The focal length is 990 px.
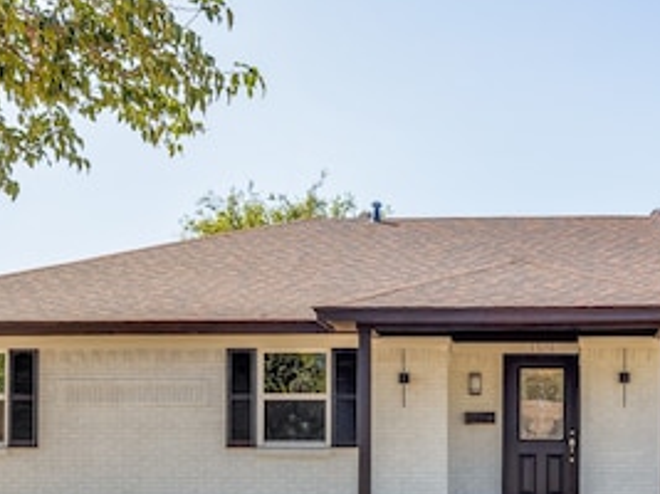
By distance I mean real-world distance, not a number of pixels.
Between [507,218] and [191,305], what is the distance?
246 inches

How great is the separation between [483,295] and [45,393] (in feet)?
18.9

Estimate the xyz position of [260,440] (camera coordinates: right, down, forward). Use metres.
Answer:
(-0.85, 2.46, 12.59)

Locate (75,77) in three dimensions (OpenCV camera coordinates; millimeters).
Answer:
(-2018, -1347, 8669)

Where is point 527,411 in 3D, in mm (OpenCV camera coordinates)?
(2563, 2138, 12548)

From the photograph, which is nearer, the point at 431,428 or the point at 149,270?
the point at 431,428

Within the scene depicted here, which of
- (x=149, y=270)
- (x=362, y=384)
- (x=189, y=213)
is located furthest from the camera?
(x=189, y=213)

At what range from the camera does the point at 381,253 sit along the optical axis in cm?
1547

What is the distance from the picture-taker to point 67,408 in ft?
43.0

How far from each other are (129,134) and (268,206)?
2902cm

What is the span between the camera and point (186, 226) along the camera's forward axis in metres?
39.2

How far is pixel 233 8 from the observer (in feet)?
25.5

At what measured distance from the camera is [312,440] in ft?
41.2

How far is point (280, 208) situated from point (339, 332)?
2622 cm

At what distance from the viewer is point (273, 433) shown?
12661 millimetres

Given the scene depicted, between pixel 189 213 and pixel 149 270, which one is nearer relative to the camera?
pixel 149 270

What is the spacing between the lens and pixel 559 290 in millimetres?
11472

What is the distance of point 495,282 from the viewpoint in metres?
12.0

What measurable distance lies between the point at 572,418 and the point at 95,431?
607 cm

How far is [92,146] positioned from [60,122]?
0.37 metres

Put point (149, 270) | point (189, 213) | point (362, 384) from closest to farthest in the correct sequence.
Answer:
point (362, 384), point (149, 270), point (189, 213)

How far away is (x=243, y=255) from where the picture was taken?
1559 centimetres

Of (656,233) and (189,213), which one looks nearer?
(656,233)
